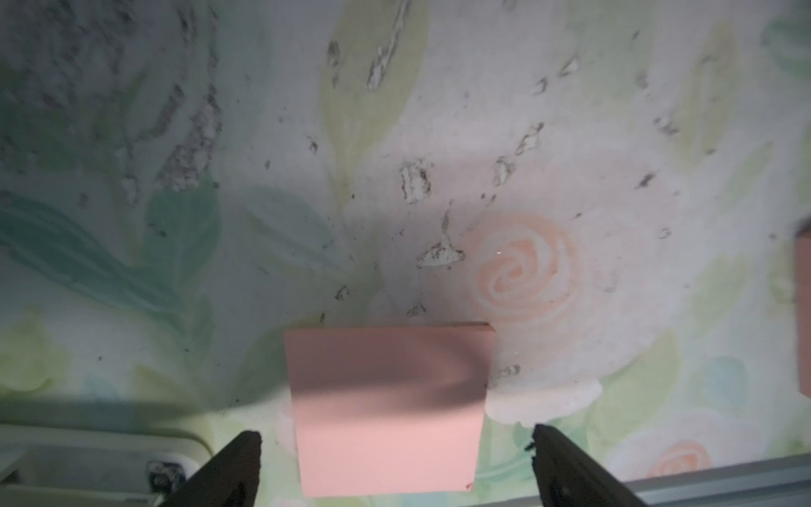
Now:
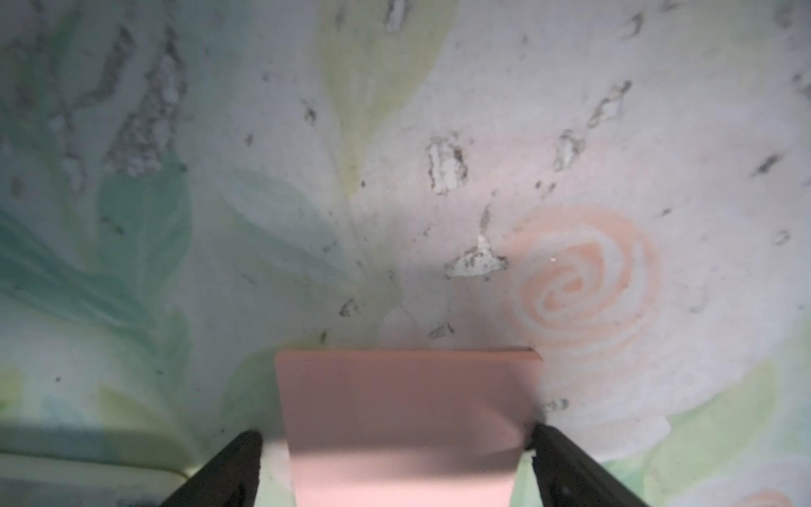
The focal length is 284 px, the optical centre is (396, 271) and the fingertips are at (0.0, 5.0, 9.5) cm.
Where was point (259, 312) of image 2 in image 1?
[271, 297]
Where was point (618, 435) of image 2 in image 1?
[561, 395]
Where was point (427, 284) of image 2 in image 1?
[403, 273]
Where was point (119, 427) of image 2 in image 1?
[149, 400]
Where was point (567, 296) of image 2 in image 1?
[511, 280]
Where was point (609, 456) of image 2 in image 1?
[557, 414]
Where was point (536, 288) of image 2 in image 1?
[487, 274]
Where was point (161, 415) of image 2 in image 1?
[185, 388]
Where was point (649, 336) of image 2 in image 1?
[577, 311]
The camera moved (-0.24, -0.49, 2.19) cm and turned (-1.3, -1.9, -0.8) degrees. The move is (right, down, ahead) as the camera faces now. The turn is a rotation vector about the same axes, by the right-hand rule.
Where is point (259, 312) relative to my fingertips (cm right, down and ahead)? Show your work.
Same point in image 1: (271, 297)
Lens distortion: small
Corrected for the turn = (271, 297) rotated by (1.3, 1.9, 0.8) degrees = (282, 289)
Disparity in x = 282 − 259 = 23 px
Pixels from centre = 282 − 396 = -114 px
Depth = (focal length × move right − pixels from centre × move ahead) ÷ disparity = (284 × (-0.24) − (-114) × 2.19) ÷ 23 = (-68.16 − (-249.66)) ÷ 23 = 181.5 ÷ 23 = 7.9 cm
Right of the camera = (x − centre x) × depth ÷ focal length = (259 − 396) × 7.9 ÷ 284 = -3.8 cm
Down from the camera = (y − centre y) × depth ÷ focal length = (312 − 271) × 7.9 ÷ 284 = 1.1 cm
From the fingertips = (right, down, depth) − fingertips = (-3.8, 1.1, 7.9) − (0.0, 5.0, 9.5) = (-3.8, -3.9, -1.6) cm
Is that point where the fingertips would close? no
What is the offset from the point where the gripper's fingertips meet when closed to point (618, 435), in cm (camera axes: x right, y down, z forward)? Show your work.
Same point in image 1: (561, 395)
Lens distortion: small
Corrected for the turn = (561, 395) rotated by (1.3, 1.9, 0.8) degrees = (570, 392)
Disparity in x = 570 − 618 = -48 px
Pixels from centre = 570 − 396 = 174 px
Depth = (focal length × move right − pixels from centre × move ahead) ÷ disparity = (284 × (-0.24) − 174 × 2.19) ÷ (-48) = (-68.16 − 381.06) ÷ (-48) = -449.22 ÷ (-48) = 9.4 cm
Right of the camera ≈ 7.3 cm
Down from the camera ≈ 5.0 cm
From the fingertips = (right, down, depth) − fingertips = (7.3, 5.0, 9.4) − (0.0, 5.0, 9.5) = (7.3, 0.0, -0.1) cm
Is that point where the fingertips would close? no
